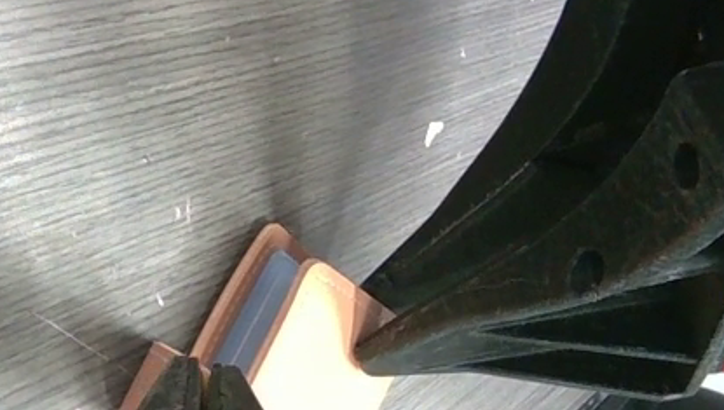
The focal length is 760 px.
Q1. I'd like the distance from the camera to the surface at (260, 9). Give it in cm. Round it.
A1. Seen from the camera, the surface at (260, 9) lies at a depth of 19 cm.

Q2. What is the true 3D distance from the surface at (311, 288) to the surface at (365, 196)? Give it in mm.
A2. Going straight from the surface at (311, 288) to the surface at (365, 196) covers 59 mm.

